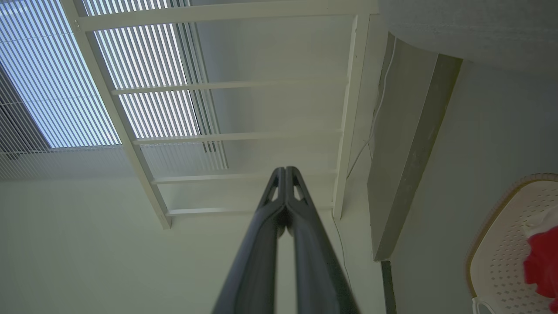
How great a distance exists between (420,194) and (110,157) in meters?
1.433

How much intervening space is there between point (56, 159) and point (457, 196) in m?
1.783

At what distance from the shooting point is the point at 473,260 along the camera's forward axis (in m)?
0.372

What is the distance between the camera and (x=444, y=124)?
0.599 m

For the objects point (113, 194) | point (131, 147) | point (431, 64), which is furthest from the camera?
point (113, 194)

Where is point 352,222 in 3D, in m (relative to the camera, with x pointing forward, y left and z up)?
(1.005, -0.347, -0.311)

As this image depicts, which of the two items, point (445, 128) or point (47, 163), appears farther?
point (47, 163)

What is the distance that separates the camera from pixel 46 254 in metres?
0.989

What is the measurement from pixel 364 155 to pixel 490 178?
580 mm

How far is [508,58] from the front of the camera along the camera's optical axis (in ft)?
0.505

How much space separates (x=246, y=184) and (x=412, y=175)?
2.307 ft

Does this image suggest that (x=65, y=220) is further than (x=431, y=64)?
Yes

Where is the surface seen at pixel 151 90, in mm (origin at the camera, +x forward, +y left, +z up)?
(711, 434, 228)

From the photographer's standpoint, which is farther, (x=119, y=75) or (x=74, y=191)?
(x=74, y=191)

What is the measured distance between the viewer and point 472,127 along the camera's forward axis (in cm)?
50.6

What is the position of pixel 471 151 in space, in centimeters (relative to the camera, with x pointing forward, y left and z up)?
(51.4, -47.9, 1.3)

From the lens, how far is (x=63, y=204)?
1.063 meters

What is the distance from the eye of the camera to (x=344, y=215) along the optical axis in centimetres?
101.1

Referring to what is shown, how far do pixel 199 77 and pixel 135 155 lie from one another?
0.390 m

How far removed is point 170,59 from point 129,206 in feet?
2.549

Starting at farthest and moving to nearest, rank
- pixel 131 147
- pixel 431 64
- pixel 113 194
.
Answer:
pixel 113 194, pixel 131 147, pixel 431 64

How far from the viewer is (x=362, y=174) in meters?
1.053

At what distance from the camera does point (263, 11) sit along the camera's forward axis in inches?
23.09
